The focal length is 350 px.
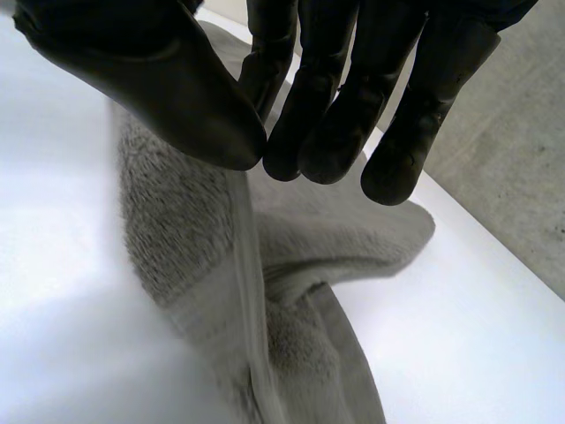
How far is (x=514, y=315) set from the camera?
423 millimetres

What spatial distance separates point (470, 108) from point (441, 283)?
15.67 inches

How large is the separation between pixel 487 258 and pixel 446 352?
26.0 cm

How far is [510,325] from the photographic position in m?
0.402

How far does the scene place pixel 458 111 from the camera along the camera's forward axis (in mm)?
647

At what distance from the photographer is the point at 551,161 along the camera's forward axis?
553 millimetres

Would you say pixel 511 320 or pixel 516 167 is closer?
pixel 511 320

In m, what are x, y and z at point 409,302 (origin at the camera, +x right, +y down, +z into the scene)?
(0.129, 0.093, 0.344)

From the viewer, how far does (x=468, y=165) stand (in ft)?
2.096

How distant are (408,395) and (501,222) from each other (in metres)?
0.462

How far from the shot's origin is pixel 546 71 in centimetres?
55.3

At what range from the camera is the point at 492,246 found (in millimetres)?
562

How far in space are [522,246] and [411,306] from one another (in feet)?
1.215

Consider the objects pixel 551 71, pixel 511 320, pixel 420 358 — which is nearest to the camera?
pixel 420 358

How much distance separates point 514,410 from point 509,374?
41mm

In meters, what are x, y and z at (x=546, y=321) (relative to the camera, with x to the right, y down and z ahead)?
(0.356, 0.149, 0.459)

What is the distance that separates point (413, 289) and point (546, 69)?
0.464m

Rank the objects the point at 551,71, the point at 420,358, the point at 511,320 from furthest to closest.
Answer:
1. the point at 551,71
2. the point at 511,320
3. the point at 420,358

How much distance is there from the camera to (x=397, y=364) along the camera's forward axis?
11.26 inches

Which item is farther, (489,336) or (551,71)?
(551,71)

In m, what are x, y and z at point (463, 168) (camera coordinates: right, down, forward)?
(0.343, -0.076, 0.644)

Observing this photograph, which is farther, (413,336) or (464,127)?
(464,127)

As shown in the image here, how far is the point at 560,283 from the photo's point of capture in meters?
0.549
